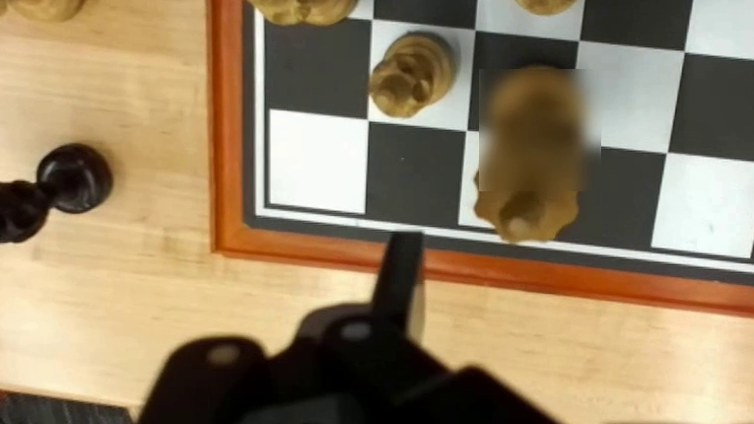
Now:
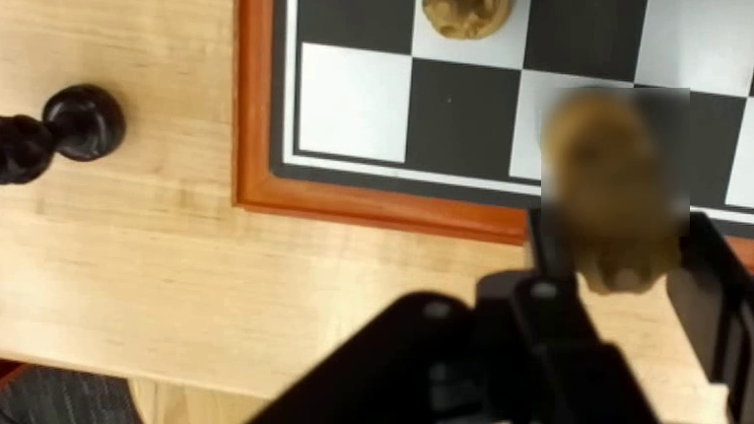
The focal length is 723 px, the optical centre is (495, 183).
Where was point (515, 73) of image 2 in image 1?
[461, 134]
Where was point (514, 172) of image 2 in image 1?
[462, 221]
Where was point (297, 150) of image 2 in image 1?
[268, 204]
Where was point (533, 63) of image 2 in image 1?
[476, 125]
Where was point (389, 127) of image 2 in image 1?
[350, 183]
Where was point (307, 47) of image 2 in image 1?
[274, 113]
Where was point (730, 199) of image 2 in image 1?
[656, 242]
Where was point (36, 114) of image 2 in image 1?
[31, 175]
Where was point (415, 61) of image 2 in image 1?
[371, 125]
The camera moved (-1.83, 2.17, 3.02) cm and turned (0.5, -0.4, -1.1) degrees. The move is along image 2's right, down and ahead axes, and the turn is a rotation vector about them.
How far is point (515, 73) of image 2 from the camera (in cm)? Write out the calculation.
Match in image 1: (461, 134)
Lens distortion: small
Corrected for the turn = (461, 134) rotated by (-0.5, 0.4, 1.1) degrees = (467, 140)
Disparity in y = 140 − 73 = 67 px
Pixels from centre = 140 − 183 = -43 px
Depth = (focal length × move down − pixels from centre × move ahead) / disparity = (723 × 2.17 − (-43) × 3.02) / 67 = (1568.91 − (-129.86)) / 67 = 1698.77 / 67 = 25.4 cm
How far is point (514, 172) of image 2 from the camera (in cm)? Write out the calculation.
Match in image 1: (462, 221)
Lens distortion: small
Corrected for the turn = (462, 221) rotated by (-0.5, 0.4, 1.1) degrees = (466, 227)
Disparity in y = 227 − 172 = 55 px
Pixels from centre = 227 − 183 = 44 px
Depth = (focal length × move down − pixels from centre × move ahead) / disparity = (723 × 2.17 − 44 × 3.02) / 55 = (1568.91 − 132.88) / 55 = 1436.03 / 55 = 26.1 cm
